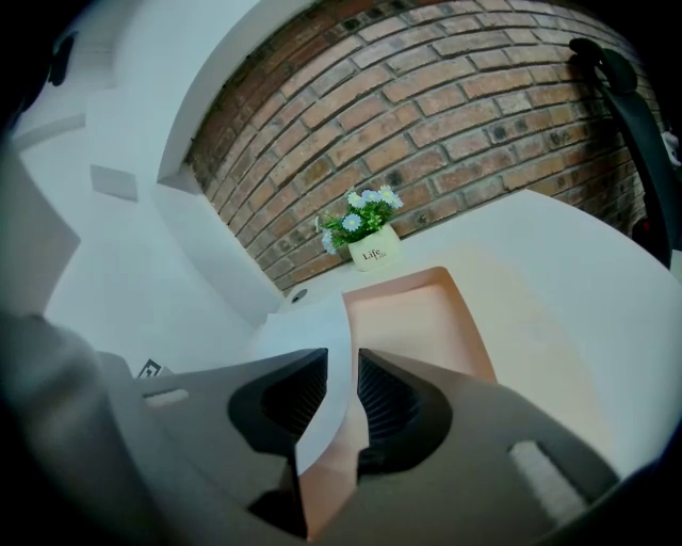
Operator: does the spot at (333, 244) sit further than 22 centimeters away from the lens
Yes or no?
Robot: yes
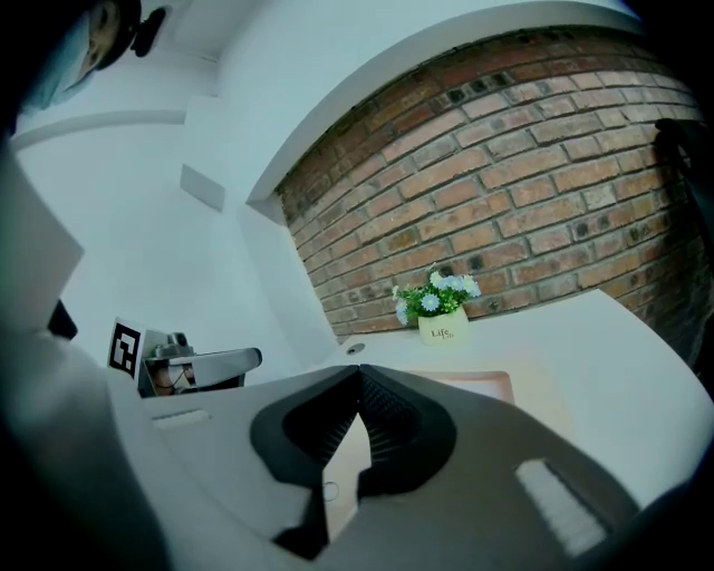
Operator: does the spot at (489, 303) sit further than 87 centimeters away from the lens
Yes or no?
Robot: no
